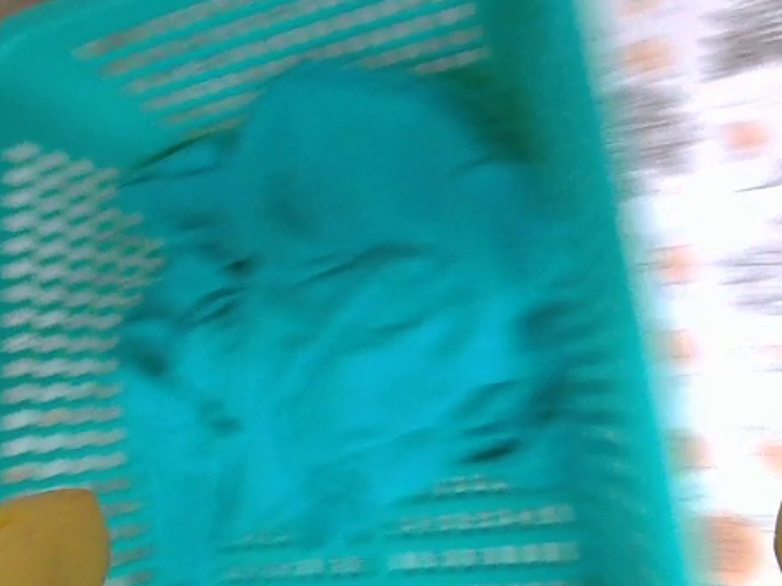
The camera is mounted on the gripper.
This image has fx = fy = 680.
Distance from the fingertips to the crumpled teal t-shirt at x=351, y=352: 182 mm.
